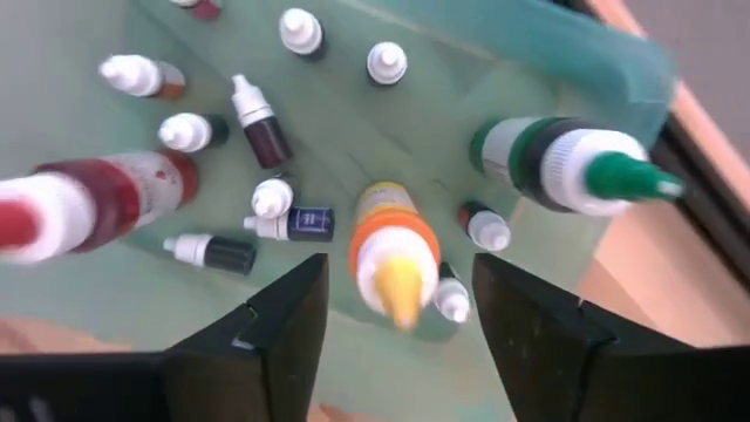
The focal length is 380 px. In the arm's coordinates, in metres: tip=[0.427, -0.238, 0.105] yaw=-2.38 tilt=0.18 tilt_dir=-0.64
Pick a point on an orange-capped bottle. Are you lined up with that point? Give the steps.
Orange-capped bottle: at (393, 251)
Where the gripper would land: (409, 266)
Offset right in the picture ≈ -0.004 m
Offset up in the picture ≈ 0.003 m
Picture right, in the arm's axes = (cos(yaw), sin(yaw)) = (cos(-2.38), sin(-2.38)) = (-0.724, -0.690)
Picture up, in the arm's axes = (-sin(yaw), cos(yaw)) = (0.690, -0.724)
Move = offset right × picture right + offset up × picture up = -0.004 × (-0.724, -0.690) + 0.003 × (0.690, -0.724) = (0.005, 0.001) m
Goal = tip + move = (0.427, -0.238) + (0.005, 0.001) = (0.432, -0.237) m
Distance to move = √(0.005² + 0.001²) = 0.005 m
Lined up (within 0.02 m)? 0.005 < 0.02, so yes
